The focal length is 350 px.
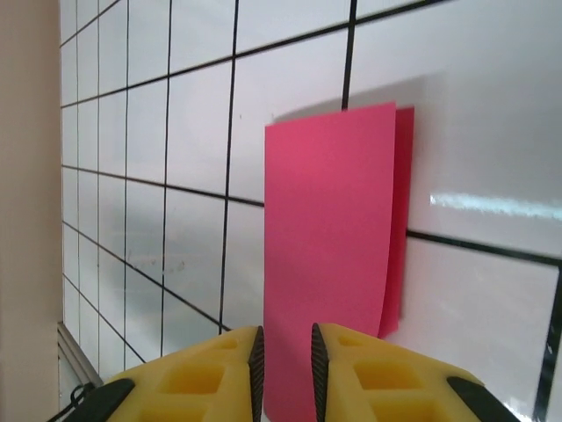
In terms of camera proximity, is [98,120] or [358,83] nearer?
[358,83]

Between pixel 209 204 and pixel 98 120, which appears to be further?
pixel 98 120

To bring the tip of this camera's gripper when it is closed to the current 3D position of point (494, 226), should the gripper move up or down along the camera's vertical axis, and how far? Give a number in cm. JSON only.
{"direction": "up", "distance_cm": 3.0}

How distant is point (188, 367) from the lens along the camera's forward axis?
6.9cm

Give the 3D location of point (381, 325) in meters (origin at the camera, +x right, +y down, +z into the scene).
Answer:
(0.048, 0.053, 0.166)

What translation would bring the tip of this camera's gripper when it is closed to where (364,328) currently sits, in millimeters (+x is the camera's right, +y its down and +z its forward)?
(39, 21, 77)

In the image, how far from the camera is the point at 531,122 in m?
0.123

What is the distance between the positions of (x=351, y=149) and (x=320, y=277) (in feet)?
0.232

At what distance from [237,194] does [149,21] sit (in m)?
0.220

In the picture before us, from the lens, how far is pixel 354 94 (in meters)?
0.176

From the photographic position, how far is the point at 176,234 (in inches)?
12.52

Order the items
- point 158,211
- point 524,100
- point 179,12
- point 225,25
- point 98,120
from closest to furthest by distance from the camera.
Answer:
point 524,100
point 225,25
point 179,12
point 158,211
point 98,120

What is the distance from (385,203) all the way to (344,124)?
44mm

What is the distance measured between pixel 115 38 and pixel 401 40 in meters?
0.374

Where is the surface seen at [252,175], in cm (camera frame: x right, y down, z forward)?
(-1.9, -2.7, 23.6)

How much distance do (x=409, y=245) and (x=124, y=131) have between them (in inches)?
13.98

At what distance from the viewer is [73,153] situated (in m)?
0.557

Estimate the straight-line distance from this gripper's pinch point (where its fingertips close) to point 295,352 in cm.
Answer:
12.4

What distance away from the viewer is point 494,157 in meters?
0.132

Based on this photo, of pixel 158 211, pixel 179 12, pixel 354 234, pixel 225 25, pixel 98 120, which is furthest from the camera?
pixel 98 120

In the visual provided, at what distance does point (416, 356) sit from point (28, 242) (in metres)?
0.737

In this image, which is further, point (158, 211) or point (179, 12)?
point (158, 211)

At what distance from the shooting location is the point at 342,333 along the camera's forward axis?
81 mm

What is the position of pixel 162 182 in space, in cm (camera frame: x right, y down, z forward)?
(-11.3, -3.1, 33.2)

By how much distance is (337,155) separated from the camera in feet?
0.579

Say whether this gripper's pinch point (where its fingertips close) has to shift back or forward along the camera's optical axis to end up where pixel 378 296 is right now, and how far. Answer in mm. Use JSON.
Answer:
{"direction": "forward", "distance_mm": 70}

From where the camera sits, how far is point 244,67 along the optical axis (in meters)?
0.236
